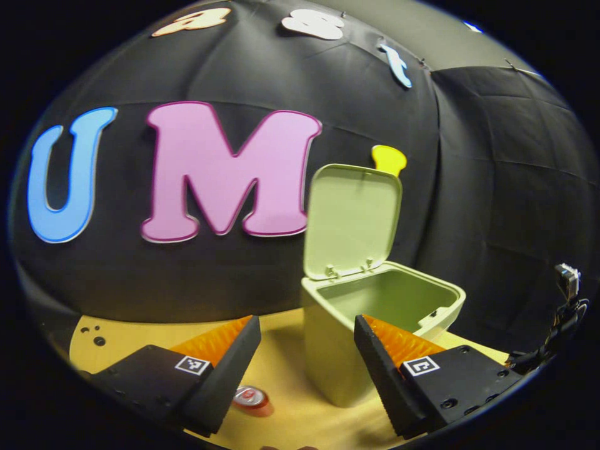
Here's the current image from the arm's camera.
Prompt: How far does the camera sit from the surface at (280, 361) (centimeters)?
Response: 36.9

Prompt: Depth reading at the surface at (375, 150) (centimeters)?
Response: 42.3

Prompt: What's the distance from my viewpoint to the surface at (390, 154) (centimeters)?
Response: 44.0

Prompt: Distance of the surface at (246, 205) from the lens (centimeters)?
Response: 38.3

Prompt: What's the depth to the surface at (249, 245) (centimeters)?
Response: 41.3

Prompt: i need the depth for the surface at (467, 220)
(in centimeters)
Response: 50.4

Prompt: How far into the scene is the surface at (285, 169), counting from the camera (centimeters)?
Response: 39.1

